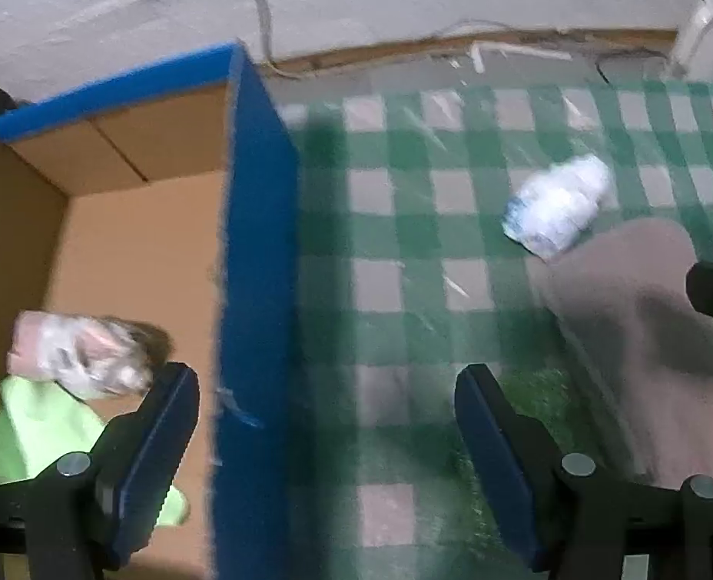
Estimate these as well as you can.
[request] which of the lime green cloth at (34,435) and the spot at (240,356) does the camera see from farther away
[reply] the lime green cloth at (34,435)
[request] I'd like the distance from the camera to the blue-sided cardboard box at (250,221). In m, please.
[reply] about 0.208 meters
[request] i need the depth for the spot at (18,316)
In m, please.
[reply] about 0.290 meters
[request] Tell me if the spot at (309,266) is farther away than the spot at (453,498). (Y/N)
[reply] Y
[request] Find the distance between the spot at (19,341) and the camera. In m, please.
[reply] about 0.271 meters
